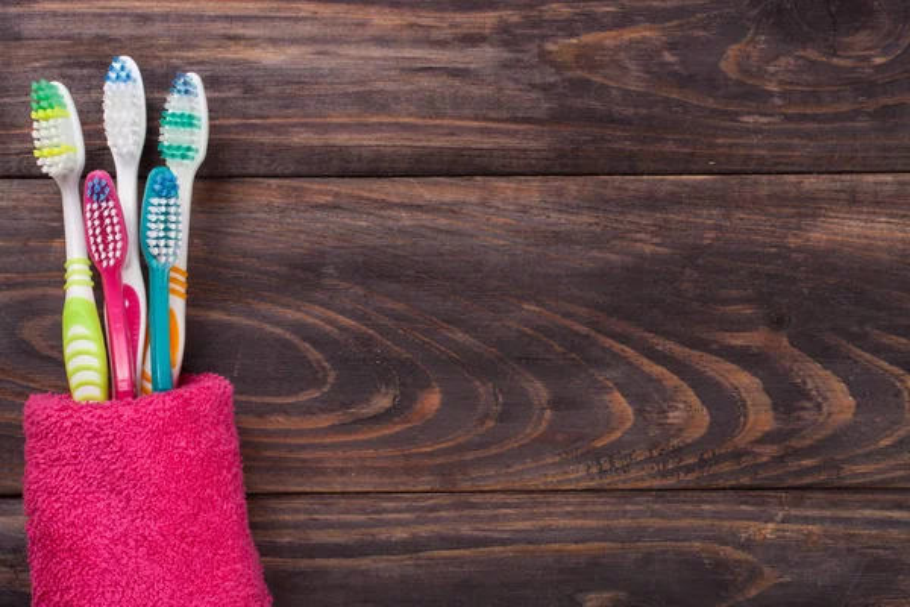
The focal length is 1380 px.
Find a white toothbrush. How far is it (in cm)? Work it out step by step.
Location: (128, 187)
Edge pixels: (122, 56), (137, 384)
Size in pixels = √((137 − 122)² + (384 − 56)²) = 328 px
Physical size ≈ 10.3 cm
Depth = focal length × physical size / size in pixels = 1380 × 10.3 / 328 = 43.3 cm
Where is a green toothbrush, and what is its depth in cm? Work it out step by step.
Location: (78, 284)
Edge pixels: (50, 84), (93, 399)
Size in pixels = √((93 − 50)² + (399 − 84)²) = 318 px
Physical size ≈ 9.9 cm
Depth = focal length × physical size / size in pixels = 1380 × 9.9 / 318 = 43.0 cm
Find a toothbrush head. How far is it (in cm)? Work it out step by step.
Location: (125, 110)
Edge pixels: (122, 56), (126, 160)
Size in pixels = √((126 − 122)² + (160 − 56)²) = 104 px
Physical size ≈ 3.2 cm
Depth = focal length × physical size / size in pixels = 1380 × 3.2 / 104 = 42.5 cm
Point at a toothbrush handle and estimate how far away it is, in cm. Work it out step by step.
Location: (132, 261)
Edge pixels: (126, 161), (138, 383)
Size in pixels = √((138 − 126)² + (383 − 161)²) = 222 px
Physical size ≈ 6.9 cm
Depth = focal length × physical size / size in pixels = 1380 × 6.9 / 222 = 42.9 cm
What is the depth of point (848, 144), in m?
0.46
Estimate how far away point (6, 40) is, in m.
0.45
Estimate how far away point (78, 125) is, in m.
0.44
